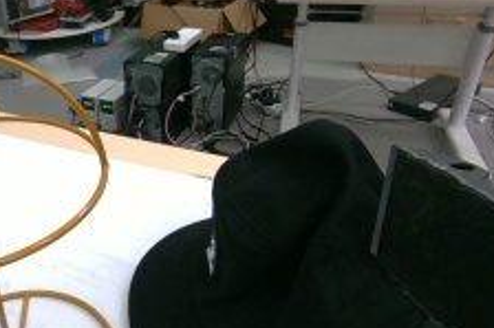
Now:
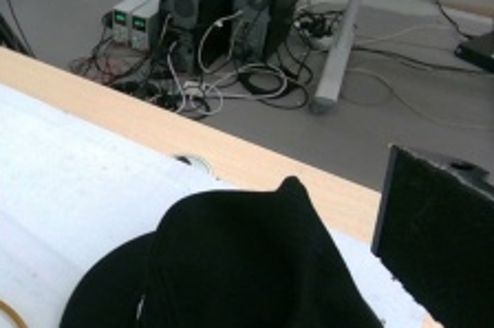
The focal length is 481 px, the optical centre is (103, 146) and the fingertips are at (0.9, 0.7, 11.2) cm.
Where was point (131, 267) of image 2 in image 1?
[189, 236]
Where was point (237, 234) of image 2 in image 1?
[286, 161]
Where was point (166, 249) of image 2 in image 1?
[228, 186]
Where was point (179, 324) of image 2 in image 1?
[256, 227]
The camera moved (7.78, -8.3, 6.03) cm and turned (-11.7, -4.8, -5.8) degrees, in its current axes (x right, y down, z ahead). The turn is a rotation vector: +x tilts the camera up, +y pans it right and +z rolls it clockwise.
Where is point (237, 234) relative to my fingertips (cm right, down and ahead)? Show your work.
In image 1: (286, 161)
Lens distortion: small
Corrected for the turn = (286, 161) rotated by (11.7, 4.8, 5.8) degrees = (339, 82)
Parallax in y = 82 - 234 = -152 px
Pixels from centre = 82 - 146 = -64 px
Depth = (focal length * move down - pixels from centre * move ahead) / parallax = (481 * (-8.3) - (-64) * 6.03) / (-152) = (-3992.3 - (-385.92)) / (-152) = -3606.38 / (-152) = 23.7 cm
Right of the camera = (x - centre x) * depth / focal length = (237 - 103) * 23.7 / 481 = 6.6 cm
Down from the camera = (y - centre y) * depth / focal length = (234 - 146) * 23.7 / 481 = 4.3 cm
From the fingertips = (right, down, depth) - fingertips = (6.6, 4.3, 23.7) - (0.9, 0.7, 11.2) = (5.7, 3.6, 12.5) cm
If I closed now, would that point be between the fingertips? no
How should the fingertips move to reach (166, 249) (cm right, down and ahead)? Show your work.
In image 1: (228, 186)
Lens distortion: small
Corrected for the turn = (228, 186) rotated by (11.7, 4.8, 5.8) degrees = (273, 102)
Parallax in y = 102 - 249 = -147 px
Pixels from centre = 102 - 146 = -44 px
Depth = (focal length * move down - pixels from centre * move ahead) / parallax = (481 * (-8.3) - (-44) * 6.03) / (-147) = (-3992.3 - (-265.32)) / (-147) = -3726.98 / (-147) = 25.4 cm
Right of the camera = (x - centre x) * depth / focal length = (166 - 103) * 25.4 / 481 = 3.3 cm
Down from the camera = (y - centre y) * depth / focal length = (249 - 146) * 25.4 / 481 = 5.4 cm
From the fingertips = (right, down, depth) - fingertips = (3.3, 5.4, 25.4) - (0.9, 0.7, 11.2) = (2.4, 4.7, 14.2) cm
If I closed now, would that point be between the fingertips? no
